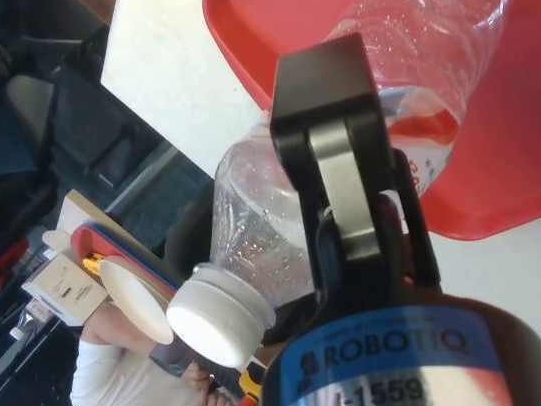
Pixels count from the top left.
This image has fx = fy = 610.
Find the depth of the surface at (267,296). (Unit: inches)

9.3 in

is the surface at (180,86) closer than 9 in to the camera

no

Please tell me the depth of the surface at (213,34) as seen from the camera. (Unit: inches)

17.3 in

